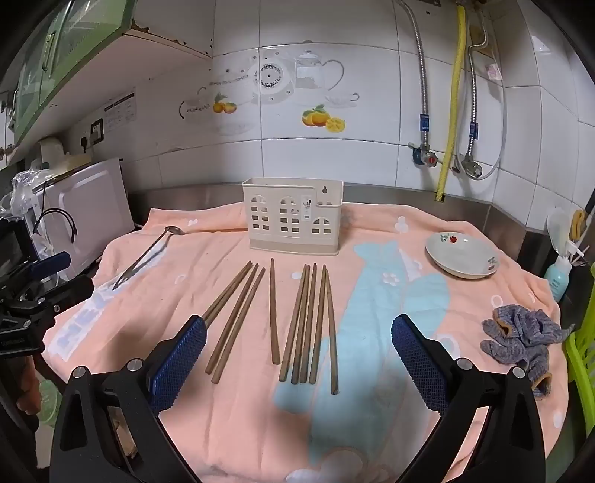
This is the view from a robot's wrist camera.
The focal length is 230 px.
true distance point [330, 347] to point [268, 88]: 53.8 centimeters
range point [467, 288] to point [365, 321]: 22.6 centimeters
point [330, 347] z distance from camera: 27.0 centimeters
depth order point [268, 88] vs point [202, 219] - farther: Point [202, 219]
